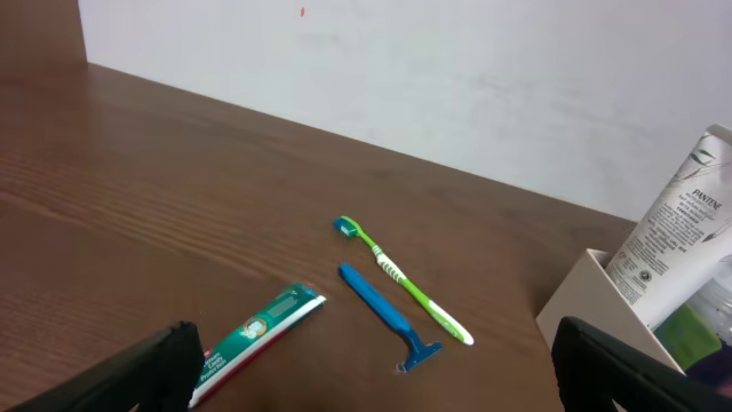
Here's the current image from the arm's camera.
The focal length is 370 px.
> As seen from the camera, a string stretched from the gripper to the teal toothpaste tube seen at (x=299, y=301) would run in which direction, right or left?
Left.
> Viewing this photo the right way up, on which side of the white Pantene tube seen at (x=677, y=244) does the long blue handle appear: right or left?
Left.
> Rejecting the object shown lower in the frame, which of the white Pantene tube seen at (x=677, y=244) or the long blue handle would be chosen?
The white Pantene tube.
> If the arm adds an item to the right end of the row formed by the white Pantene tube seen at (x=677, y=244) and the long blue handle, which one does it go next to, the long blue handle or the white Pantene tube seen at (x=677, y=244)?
The white Pantene tube.
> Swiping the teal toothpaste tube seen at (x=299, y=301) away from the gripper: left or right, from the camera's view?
Left.
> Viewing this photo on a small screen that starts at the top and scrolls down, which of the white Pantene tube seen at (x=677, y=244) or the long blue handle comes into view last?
The long blue handle.
